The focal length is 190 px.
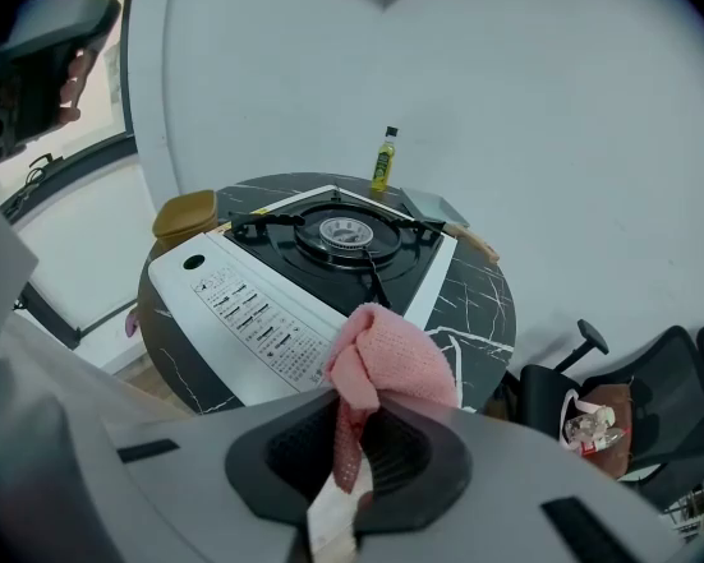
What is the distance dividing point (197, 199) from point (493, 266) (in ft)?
2.354

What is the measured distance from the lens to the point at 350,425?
3.35 inches

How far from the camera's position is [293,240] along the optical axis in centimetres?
20.9

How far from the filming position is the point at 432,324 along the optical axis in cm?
26.1

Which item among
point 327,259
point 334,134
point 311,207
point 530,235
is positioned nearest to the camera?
point 327,259

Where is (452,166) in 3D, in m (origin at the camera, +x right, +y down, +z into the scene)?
(0.432, -0.508, 0.719)

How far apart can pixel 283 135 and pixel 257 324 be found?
925mm

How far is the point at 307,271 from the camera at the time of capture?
177 millimetres

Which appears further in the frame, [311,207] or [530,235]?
[530,235]

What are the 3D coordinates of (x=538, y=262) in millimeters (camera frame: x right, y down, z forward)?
(777, -94, 612)

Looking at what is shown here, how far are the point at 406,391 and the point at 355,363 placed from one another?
3.1 centimetres

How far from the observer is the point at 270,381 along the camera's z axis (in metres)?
0.103

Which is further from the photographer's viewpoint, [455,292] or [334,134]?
[334,134]

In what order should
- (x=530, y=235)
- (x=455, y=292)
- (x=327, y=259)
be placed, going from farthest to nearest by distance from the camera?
(x=530, y=235), (x=455, y=292), (x=327, y=259)

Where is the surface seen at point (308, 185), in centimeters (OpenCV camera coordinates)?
(-13.4, -29.6, 56.3)

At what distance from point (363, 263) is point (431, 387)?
0.130 metres

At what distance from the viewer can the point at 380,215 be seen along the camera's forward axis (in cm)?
27.0

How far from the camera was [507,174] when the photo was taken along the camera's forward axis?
1.894ft

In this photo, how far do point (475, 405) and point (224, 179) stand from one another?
3.326ft

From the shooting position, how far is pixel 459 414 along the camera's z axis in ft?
0.209

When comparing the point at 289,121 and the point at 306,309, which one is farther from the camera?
the point at 289,121

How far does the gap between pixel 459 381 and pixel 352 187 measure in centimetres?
61.4

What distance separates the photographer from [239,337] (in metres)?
0.119
